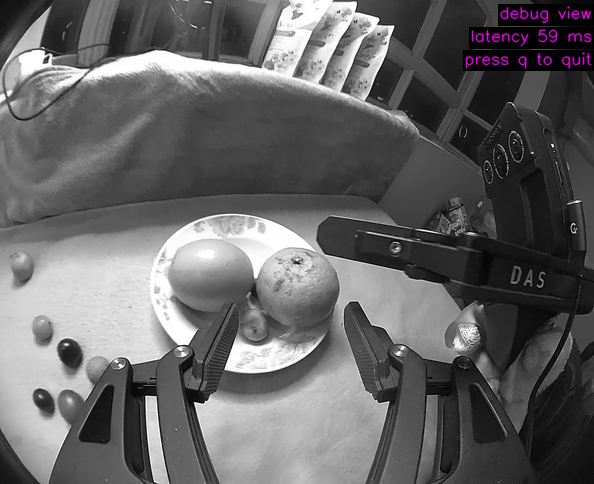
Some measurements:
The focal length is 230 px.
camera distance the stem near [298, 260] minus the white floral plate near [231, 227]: -2.8 inches
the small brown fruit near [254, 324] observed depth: 7.3 inches
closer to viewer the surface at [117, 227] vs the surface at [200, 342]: the surface at [200, 342]
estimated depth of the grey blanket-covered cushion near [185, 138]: 8.3 inches
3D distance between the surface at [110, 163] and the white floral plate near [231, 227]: 6.5 inches
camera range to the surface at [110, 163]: 7.0 inches
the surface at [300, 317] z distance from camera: 6.9 inches
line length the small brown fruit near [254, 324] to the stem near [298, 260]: 2.6 inches
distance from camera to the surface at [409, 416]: 1.8 inches
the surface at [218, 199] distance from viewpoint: 11.6 inches
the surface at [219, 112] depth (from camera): 8.3 inches
